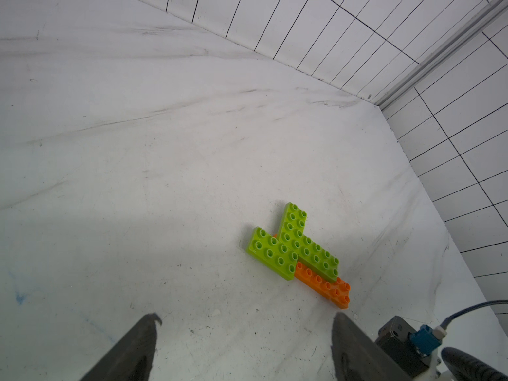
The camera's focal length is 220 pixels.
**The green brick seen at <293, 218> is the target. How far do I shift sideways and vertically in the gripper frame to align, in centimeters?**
To line the gripper up with the green brick seen at <293, 218> in its own frame, it should move 8.0 centimeters to the right and 6.7 centimeters down.

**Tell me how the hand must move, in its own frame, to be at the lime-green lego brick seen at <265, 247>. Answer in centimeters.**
It's 3.8 centimeters to the right, 7.6 centimeters down and 14.0 centimeters forward.

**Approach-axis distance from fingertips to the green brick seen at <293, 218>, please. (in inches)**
The green brick seen at <293, 218>: 7.2 inches.

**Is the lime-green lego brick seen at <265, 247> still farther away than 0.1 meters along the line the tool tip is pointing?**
Yes

